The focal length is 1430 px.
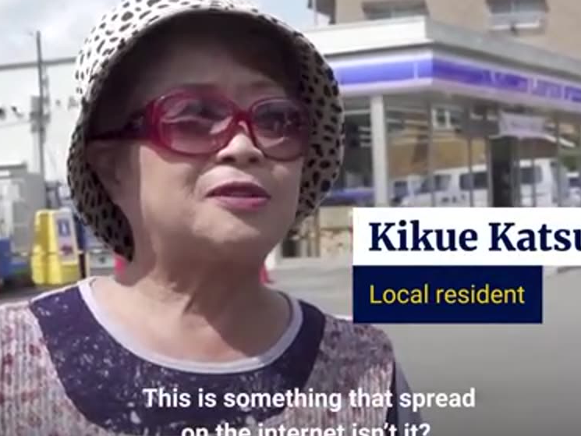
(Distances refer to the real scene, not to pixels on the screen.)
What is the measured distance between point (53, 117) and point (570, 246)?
3.57 ft

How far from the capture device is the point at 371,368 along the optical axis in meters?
1.44

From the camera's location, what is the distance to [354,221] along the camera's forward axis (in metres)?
3.35

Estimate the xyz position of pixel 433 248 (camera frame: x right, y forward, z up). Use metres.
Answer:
(0.29, 2.87, -0.06)

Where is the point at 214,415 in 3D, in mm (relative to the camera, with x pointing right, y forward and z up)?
(-71, 1346, -186)

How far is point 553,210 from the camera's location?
10.2 ft

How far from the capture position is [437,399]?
295 centimetres

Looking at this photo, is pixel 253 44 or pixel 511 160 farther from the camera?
pixel 511 160

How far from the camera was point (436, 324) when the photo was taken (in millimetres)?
3075

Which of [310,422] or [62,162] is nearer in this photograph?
[310,422]

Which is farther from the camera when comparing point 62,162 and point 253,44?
point 62,162

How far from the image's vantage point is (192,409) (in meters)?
1.33

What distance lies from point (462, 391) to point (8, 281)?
752 cm

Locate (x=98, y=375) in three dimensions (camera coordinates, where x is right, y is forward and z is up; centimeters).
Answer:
(-18, 134, -15)

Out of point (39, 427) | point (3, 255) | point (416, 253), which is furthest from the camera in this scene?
point (3, 255)

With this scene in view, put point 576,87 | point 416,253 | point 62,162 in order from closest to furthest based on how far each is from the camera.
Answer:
1. point 62,162
2. point 416,253
3. point 576,87

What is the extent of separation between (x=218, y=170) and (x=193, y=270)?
107 mm

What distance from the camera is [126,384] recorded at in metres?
1.33

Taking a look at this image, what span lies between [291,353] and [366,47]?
283 centimetres

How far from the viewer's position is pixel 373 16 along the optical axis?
4.35m

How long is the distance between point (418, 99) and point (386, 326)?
2750mm

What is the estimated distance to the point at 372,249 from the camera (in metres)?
2.95

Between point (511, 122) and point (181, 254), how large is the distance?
3.55 m
